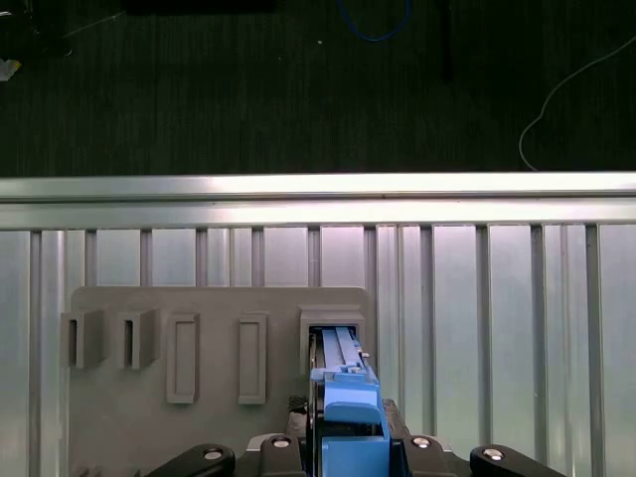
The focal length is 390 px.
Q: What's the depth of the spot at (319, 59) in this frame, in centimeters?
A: Around 111.1 centimeters
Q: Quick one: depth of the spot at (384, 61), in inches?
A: Around 43.8 inches
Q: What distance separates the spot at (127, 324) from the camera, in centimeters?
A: Around 25.0 centimeters
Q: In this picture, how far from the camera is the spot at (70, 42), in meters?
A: Around 1.112 meters
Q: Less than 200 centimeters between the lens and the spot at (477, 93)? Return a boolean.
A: True
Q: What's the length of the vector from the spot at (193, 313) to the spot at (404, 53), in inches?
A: Around 42.7 inches
